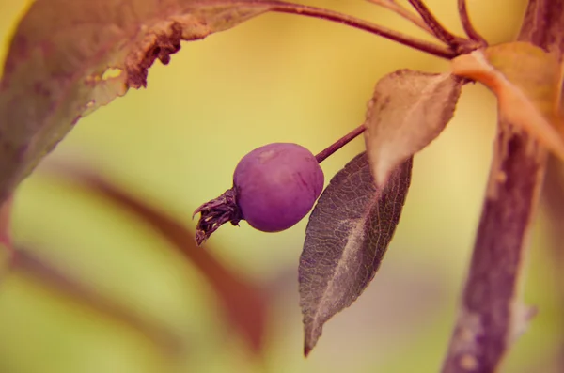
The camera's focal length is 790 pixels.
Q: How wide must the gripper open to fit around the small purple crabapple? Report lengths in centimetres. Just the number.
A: 1.0
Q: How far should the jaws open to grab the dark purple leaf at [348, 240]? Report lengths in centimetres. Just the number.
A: 1.0
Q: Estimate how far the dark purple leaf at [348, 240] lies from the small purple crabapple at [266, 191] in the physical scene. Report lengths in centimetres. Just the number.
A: 1.4
